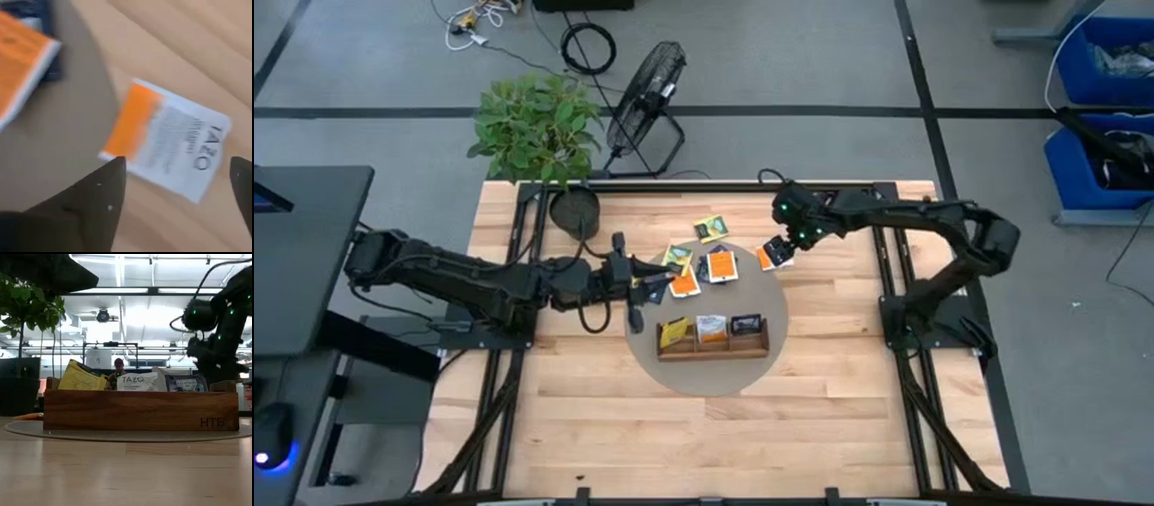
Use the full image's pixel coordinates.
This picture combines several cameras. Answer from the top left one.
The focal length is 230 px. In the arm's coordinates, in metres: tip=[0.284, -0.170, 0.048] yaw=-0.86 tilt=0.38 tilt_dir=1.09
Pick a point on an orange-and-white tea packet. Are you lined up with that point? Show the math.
Orange-and-white tea packet: at (166, 140)
Going straight down, the gripper lands at: (184, 151)
Gap right in the image ≈ -0.013 m
Gap up in the image ≈ 0.008 m
Image right, in the arm's axes = (cos(yaw), sin(yaw)) = (cos(-0.86), sin(-0.86)) = (0.652, -0.758)
Image up, in the arm's axes = (-sin(yaw), cos(yaw)) = (0.758, 0.652)
Move = gap right · image right + gap up · image up = -0.013 · (0.652, -0.758) + 0.008 · (0.758, 0.652) = (-0.002, 0.015) m
Target = tip + move = (0.284, -0.170) + (-0.002, 0.015) = (0.282, -0.155) m
Distance to move = √((-0.002)² + 0.015²) = 0.015 m
Lined up (within 0.02 m)? 0.015 < 0.02, so yes
